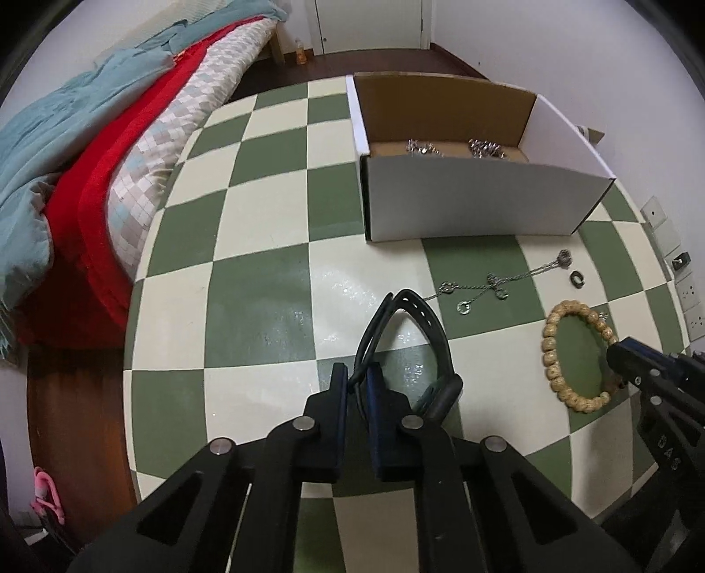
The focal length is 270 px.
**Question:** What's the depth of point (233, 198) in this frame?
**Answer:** Estimated at 8.2 inches.

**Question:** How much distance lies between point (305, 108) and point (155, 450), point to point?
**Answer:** Approximately 14.7 inches.

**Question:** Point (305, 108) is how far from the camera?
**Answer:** 10.4 inches, roughly.

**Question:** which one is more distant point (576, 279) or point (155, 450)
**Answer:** Point (576, 279), by depth.

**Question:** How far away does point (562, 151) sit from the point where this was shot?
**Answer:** The depth is 6.0 inches.

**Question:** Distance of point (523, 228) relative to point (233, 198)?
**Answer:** Roughly 9.4 inches in a straight line.

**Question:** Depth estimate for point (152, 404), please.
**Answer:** It's about 5.6 inches away.

